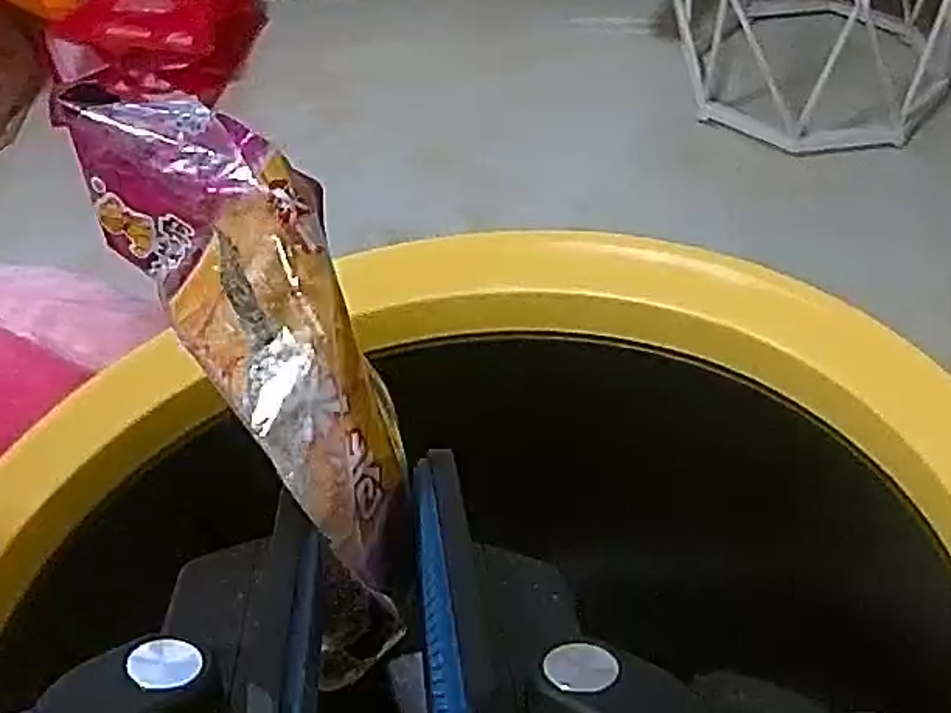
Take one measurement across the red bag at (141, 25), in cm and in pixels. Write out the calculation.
Actual size ≈ 34.9 cm
Edges: (53, 22), (260, 30)
Size in the image = √((260 - 53)² + (30 - 22)²) = 207 px
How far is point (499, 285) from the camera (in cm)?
25.1
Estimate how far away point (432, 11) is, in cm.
147.7
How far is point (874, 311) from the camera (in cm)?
83.3
